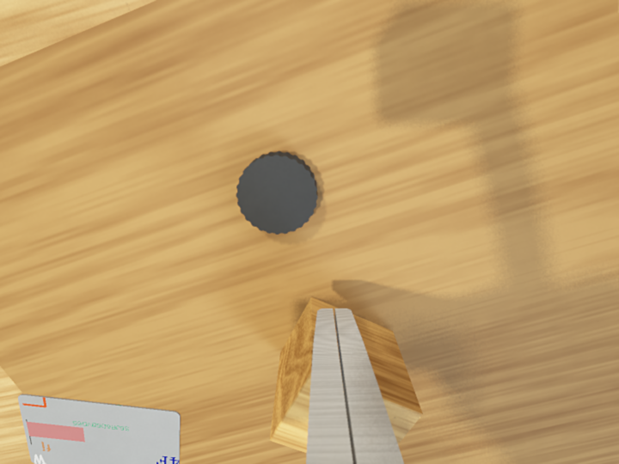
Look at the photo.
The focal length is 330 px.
The distance from the block at x=299, y=379 to the card at x=98, y=432 is 0.145 m.
The distance from point x=84, y=12 to the cap at x=277, y=192 is 0.093 m.
The distance from point x=266, y=384 to point x=8, y=241 is 0.137 m.
The distance from point x=319, y=33 to point x=297, y=91 is 0.021 m.
The distance from point x=190, y=55 to point x=141, y=103 is 0.026 m.
From the camera's viewpoint, the closer of the cap at x=277, y=192 and the card at x=98, y=432 is the cap.
In this image, the depth of the block at x=299, y=379 is roughly 0.121 m.
As for point x=84, y=12 and point x=8, y=241, the farther away is point x=8, y=241.
